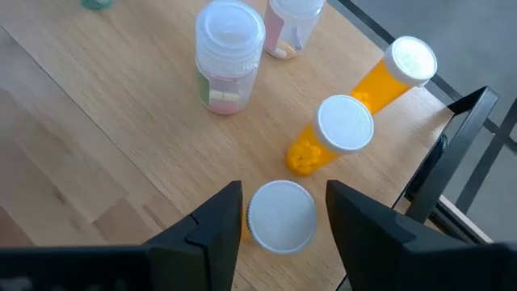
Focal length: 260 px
1. Is the small orange white-capped medicine bottle at (338, 133) higher or lower than the gripper's aim point in the wrist camera, and by what distance? Answer in centimeters. Roughly is fine.
About 2 centimetres up.
2. Where's the small orange white-capped medicine bottle at (338, 133) relative to the claw, left or right?
Looks like right.
3. Give me the side offset to the cap at (409, 57), measured from the fingertips. Answer in centimeters. Roughly is fine.
6 centimetres to the right, roughly.
4. After going 10 centimetres forward, am I still short of the cap at (409, 57)?
No.
